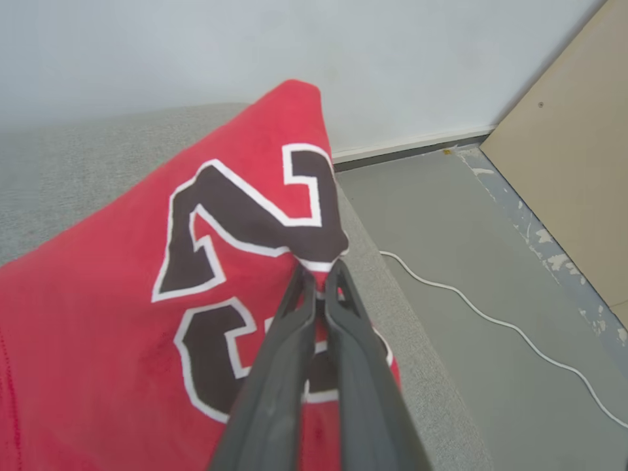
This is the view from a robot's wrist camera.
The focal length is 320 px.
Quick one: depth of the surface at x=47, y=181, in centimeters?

27.4cm

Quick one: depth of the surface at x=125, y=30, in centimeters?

38.8cm

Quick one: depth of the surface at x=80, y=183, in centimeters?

28.0cm

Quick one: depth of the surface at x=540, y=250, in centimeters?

85.5cm

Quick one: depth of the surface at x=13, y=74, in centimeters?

37.1cm

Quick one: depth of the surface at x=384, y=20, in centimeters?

51.8cm

